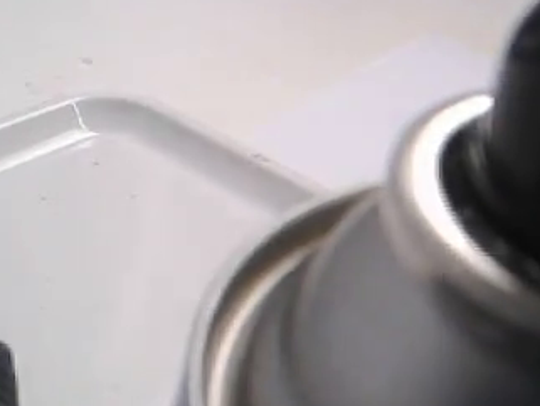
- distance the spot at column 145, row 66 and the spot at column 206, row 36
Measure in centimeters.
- 4.7 centimeters
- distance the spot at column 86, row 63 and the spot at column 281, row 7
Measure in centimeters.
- 12.5 centimeters
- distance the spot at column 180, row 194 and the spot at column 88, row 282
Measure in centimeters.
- 5.6 centimeters
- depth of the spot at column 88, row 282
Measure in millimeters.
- 261 millimeters
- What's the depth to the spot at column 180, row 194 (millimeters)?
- 304 millimeters
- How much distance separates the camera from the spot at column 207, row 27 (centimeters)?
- 42.7 centimeters
